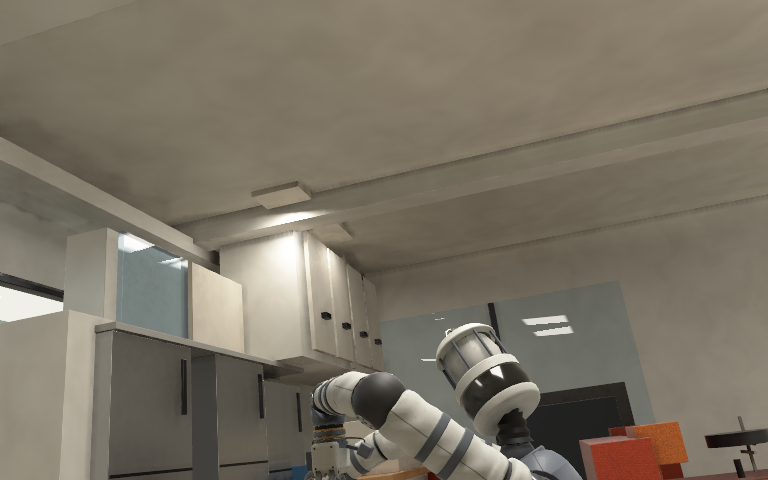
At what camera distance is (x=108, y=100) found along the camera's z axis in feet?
11.302

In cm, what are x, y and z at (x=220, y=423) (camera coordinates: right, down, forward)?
(-105.7, 118.6, 389.3)

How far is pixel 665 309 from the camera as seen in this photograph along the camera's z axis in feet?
20.582

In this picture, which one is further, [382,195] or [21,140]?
[382,195]

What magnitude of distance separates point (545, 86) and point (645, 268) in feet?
11.114

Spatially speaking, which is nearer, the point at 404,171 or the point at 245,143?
the point at 245,143

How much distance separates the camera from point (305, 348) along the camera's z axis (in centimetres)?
483.2

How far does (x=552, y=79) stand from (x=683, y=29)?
2.510 ft

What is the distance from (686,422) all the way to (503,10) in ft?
15.476

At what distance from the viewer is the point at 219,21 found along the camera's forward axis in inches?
116.25

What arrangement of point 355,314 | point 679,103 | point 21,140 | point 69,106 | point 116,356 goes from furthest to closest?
1. point 355,314
2. point 679,103
3. point 21,140
4. point 69,106
5. point 116,356

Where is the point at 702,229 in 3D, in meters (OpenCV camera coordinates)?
(3.389, -0.112, 6.408)

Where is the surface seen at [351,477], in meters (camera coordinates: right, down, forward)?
(-0.072, 0.527, 1.336)

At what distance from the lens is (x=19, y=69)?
310.7 centimetres

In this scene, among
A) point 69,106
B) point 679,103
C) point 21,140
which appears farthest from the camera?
point 679,103

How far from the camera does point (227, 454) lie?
12.794ft

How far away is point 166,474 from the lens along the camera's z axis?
10.715 feet

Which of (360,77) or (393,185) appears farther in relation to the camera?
(393,185)

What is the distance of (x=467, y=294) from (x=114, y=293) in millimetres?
4163

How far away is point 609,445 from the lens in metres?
3.089

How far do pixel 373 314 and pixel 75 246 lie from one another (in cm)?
367.3

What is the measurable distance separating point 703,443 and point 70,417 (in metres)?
5.579

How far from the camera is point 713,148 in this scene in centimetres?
507.4
